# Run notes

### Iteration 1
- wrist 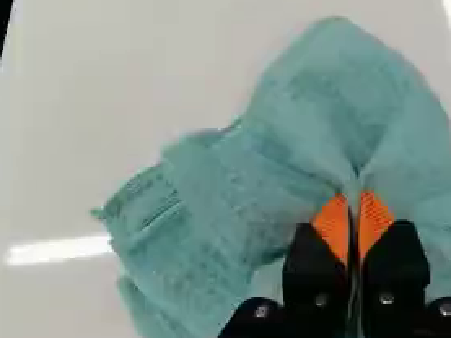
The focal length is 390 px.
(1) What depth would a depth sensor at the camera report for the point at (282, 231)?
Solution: 7.8 in
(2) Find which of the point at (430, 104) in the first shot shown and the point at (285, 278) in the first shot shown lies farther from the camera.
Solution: The point at (430, 104) in the first shot shown

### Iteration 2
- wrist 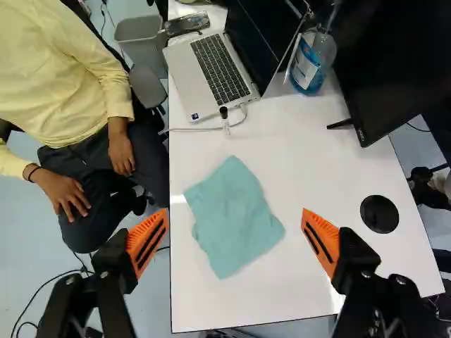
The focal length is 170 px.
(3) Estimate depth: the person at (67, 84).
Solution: 21.3 in
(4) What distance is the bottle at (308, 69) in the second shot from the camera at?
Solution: 17.0 in

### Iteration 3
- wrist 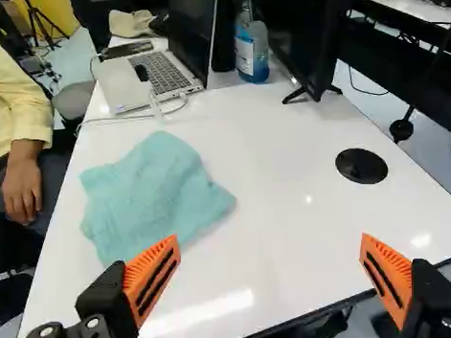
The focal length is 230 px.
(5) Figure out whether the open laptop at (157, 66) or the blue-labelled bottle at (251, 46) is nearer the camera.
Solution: The blue-labelled bottle
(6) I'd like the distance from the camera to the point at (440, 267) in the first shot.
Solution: 6.7 in
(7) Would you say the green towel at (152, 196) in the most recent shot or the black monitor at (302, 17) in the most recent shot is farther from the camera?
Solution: The black monitor
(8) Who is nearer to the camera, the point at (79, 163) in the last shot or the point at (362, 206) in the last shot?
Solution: The point at (362, 206) in the last shot
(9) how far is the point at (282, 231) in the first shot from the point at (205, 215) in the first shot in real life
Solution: 1.6 in
